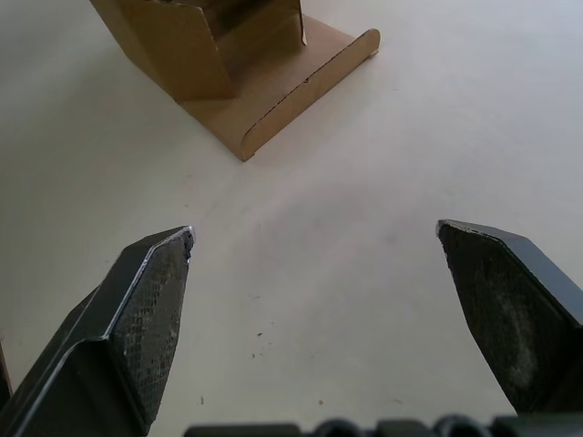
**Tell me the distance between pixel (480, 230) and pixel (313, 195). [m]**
Around 0.10 metres.

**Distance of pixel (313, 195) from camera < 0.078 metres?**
no

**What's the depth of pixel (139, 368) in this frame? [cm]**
Maybe 6 centimetres.

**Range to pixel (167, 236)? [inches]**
Roughly 4 inches from the viewpoint.

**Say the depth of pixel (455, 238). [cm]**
10 centimetres or so.

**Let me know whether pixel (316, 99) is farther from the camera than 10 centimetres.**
yes

